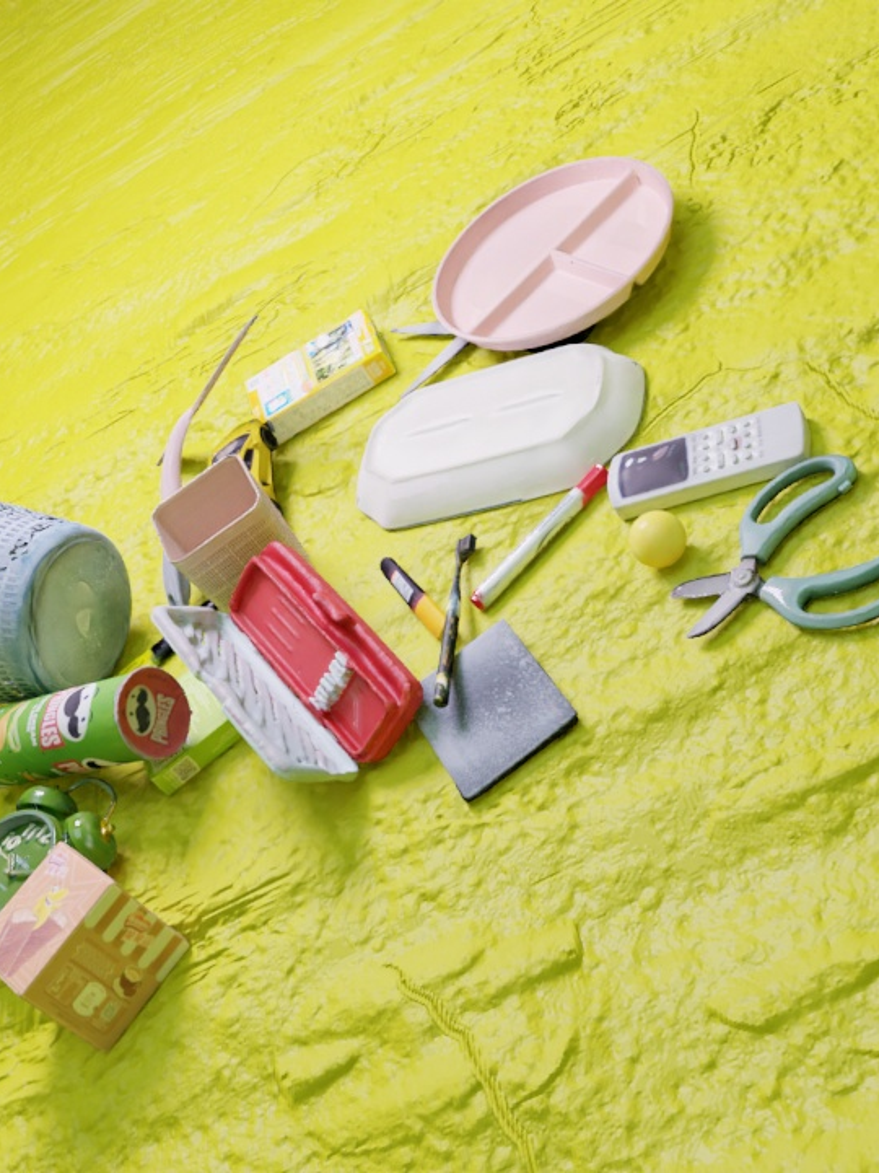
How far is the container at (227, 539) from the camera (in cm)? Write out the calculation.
Endpoints: (159, 503), (224, 607)
True size ≈ 10.1 cm
Size in pixels = √((224 - 159)² + (607 - 503)²) = 123 px
Focal length ≈ 1490 px
Distance = focal length · true size / size in pixels = 1490 · 10.1 / 123 = 122.3 cm
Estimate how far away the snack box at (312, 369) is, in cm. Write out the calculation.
Endpoints: (256, 417), (381, 339)
True size ≈ 14.0 cm
Size in pixels = √((381 - 256)² + (417 - 339)²) = 147 px
Distance = focal length · true size / size in pixels = 1490 · 14.0 / 147 = 141.9 cm
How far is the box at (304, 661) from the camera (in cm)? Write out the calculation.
Endpoints: (238, 578), (384, 757)
True size ≈ 16.9 cm
Size in pixels = √((384 - 238)² + (757 - 578)²) = 231 px
Distance = focal length · true size / size in pixels = 1490 · 16.9 / 231 = 109.0 cm
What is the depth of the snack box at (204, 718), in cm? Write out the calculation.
Endpoints: (162, 665), (230, 750)
True size ≈ 8.6 cm
Size in pixels = √((230 - 162)² + (750 - 665)²) = 109 px
Distance = focal length · true size / size in pixels = 1490 · 8.6 / 109 = 117.6 cm
